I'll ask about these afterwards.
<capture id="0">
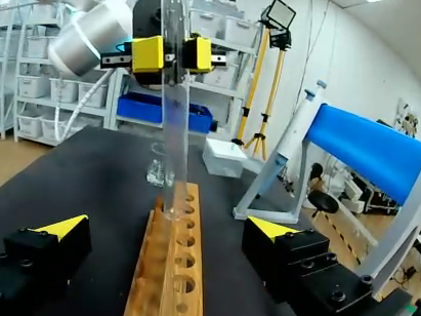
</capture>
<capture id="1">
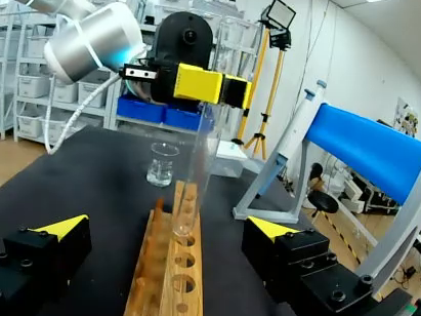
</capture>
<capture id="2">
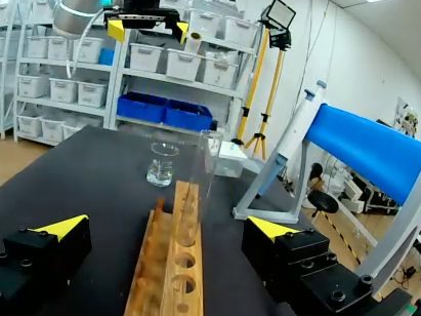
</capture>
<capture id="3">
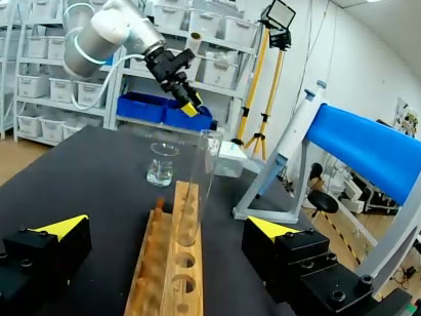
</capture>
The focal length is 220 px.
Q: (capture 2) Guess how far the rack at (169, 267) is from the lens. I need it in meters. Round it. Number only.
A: 0.2
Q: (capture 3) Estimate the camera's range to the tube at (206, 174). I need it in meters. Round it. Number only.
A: 0.2
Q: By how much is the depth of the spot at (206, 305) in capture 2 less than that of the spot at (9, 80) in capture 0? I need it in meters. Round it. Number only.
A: 1.5
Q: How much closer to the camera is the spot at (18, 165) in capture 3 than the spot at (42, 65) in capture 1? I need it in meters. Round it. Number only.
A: 0.5
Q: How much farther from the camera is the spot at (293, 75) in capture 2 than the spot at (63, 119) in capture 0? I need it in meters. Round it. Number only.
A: 0.6
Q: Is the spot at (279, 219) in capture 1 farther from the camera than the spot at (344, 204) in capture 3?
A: no
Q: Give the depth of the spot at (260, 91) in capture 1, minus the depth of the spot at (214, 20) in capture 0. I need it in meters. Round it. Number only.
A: 0.8
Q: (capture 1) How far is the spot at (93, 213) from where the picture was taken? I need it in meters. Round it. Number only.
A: 0.3
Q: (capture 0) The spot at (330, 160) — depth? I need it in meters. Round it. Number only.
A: 2.7
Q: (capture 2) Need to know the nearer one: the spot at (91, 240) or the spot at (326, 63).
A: spot at (91, 240)
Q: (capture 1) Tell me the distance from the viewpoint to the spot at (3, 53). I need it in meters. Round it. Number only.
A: 1.3
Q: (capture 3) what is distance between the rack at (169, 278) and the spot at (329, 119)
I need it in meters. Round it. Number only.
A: 0.3
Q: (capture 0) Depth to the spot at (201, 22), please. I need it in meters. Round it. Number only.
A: 1.6
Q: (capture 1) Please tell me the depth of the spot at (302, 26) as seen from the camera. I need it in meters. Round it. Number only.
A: 2.2
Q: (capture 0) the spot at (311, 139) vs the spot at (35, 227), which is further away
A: spot at (311, 139)
